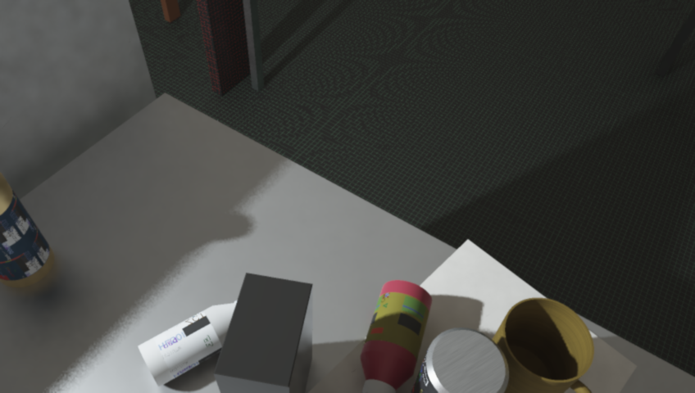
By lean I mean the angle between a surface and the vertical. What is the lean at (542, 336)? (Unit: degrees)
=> 1
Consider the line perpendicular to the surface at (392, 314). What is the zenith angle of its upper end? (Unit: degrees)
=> 18
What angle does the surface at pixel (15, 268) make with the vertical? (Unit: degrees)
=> 0
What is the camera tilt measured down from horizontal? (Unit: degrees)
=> 51
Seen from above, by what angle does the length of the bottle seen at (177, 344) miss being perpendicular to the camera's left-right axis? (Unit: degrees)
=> 52
